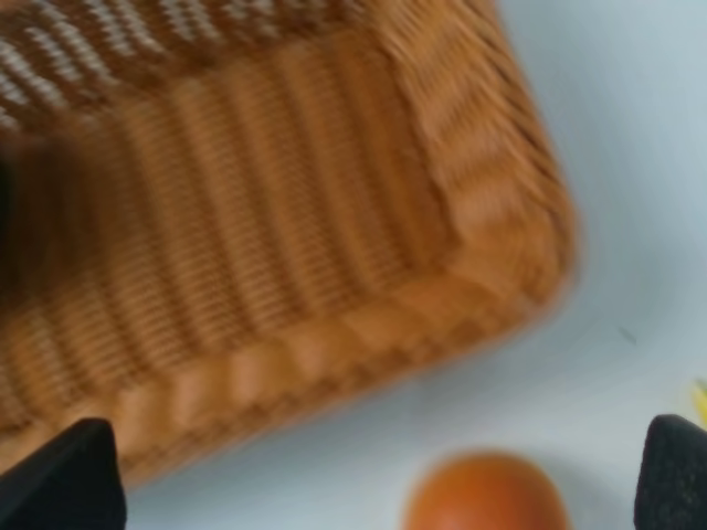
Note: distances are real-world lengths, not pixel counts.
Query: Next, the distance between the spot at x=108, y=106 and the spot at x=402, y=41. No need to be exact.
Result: 0.14 m
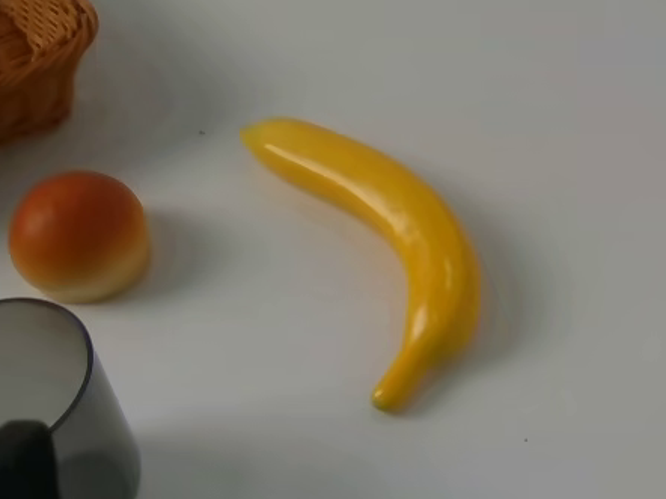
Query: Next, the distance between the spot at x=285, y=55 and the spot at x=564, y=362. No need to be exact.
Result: 0.27 m
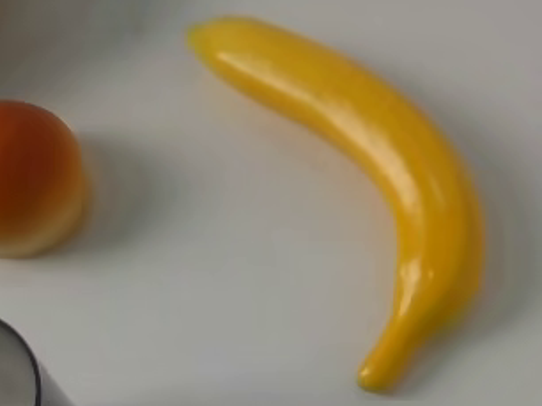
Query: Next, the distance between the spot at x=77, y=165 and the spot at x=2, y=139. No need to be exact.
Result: 0.03 m
